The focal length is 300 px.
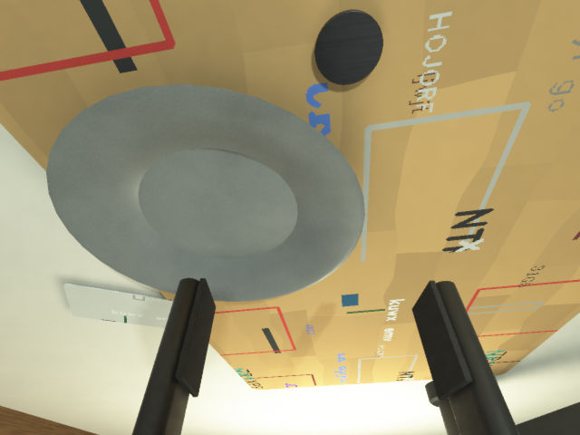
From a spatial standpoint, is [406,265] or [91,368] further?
[91,368]

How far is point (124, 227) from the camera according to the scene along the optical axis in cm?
15.5

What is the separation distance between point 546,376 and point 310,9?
0.543 m

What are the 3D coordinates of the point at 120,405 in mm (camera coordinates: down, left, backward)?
(309, 278, -490)

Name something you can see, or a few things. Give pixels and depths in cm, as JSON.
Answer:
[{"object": "plate", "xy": [206, 191], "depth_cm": 14.5}, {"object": "card", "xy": [117, 305], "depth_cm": 23.4}, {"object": "coin", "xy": [348, 47], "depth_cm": 10.1}]

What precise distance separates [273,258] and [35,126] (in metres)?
0.128

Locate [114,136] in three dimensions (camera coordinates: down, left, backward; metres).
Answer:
(-0.030, 0.066, -0.112)

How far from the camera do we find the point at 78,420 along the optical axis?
57.0 centimetres

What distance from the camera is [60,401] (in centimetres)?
46.6

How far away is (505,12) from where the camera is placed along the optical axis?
96 millimetres

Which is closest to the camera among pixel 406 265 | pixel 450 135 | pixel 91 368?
pixel 450 135

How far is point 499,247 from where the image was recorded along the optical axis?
0.617 ft

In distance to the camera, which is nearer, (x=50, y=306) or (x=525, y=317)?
(x=50, y=306)

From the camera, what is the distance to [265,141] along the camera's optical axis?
4.59 inches

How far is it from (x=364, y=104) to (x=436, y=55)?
1.12 inches

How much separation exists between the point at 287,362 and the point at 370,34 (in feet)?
1.096

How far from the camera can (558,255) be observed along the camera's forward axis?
19.5 centimetres

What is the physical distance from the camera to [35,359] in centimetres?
32.7
